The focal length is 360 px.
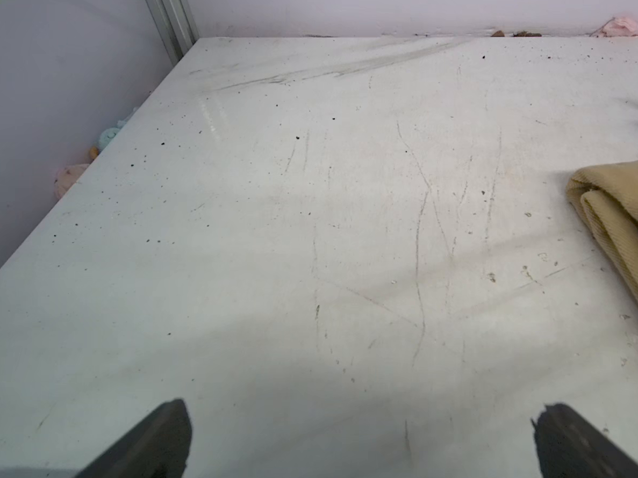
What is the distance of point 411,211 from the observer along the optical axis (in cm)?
22.9

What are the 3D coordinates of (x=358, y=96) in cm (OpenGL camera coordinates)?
(3.8, 12.4, -32.7)

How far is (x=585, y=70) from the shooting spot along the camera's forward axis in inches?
11.91

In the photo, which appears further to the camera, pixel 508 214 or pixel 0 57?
pixel 0 57

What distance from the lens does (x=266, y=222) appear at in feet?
0.807

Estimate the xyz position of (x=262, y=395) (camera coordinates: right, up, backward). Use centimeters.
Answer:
(-2.5, -6.8, -17.8)

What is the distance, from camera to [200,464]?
166 millimetres

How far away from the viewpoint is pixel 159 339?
0.207 meters

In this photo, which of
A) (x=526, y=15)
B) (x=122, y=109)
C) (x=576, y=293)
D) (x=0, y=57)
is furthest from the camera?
(x=122, y=109)

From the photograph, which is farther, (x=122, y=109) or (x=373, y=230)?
(x=122, y=109)

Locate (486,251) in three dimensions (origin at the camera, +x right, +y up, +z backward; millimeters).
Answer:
(99, -7, -201)

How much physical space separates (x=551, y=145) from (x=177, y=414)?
0.276m

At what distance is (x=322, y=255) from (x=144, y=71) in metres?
0.352

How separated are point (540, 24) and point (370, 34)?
0.627 feet

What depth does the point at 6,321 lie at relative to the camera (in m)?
0.235

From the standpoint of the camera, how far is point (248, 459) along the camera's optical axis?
0.536 ft

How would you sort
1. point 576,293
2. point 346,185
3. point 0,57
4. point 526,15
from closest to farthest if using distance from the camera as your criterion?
point 576,293 → point 346,185 → point 0,57 → point 526,15

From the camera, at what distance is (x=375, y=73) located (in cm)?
35.1

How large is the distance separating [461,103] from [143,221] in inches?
10.39

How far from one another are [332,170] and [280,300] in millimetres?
104

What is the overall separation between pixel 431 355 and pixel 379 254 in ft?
0.207

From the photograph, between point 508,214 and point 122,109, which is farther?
point 122,109

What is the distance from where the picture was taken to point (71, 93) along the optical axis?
0.357 metres
